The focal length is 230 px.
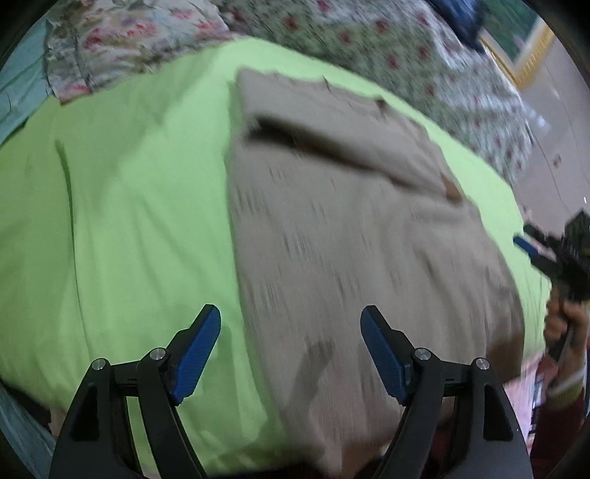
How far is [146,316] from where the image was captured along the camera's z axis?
0.446 feet

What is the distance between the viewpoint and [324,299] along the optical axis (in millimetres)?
173

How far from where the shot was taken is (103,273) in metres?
0.131

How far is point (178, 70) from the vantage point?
28.0 centimetres

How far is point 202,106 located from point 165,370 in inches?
12.50

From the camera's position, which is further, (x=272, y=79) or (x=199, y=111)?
(x=272, y=79)

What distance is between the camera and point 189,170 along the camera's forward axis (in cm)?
20.2

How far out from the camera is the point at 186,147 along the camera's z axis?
21.4 centimetres

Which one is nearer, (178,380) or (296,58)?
(178,380)

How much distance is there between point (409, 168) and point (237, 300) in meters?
0.288

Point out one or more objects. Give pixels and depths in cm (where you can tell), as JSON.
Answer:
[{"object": "beige knit sweater", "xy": [350, 228], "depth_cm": 20.8}, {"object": "lime green bed cover", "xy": [129, 206], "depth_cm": 16.1}, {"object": "floral pillow", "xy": [129, 40]}]

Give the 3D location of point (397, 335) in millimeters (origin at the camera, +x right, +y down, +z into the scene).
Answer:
(47, 39, 88)

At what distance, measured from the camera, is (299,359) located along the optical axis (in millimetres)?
150

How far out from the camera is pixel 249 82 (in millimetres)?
291

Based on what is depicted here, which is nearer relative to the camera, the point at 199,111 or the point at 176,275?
the point at 176,275

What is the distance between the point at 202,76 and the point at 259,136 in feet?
0.722

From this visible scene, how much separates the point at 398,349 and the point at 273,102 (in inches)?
12.01

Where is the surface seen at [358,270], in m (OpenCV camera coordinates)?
(0.058, 0.019, 0.191)
